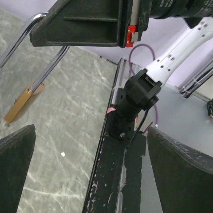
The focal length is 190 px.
Relative to my fingers, the large brass padlock at column 23, row 101 is on my left.
In the gripper's forward direction, the gap from the tips to the large brass padlock at column 23, row 101 measures 2.2in.
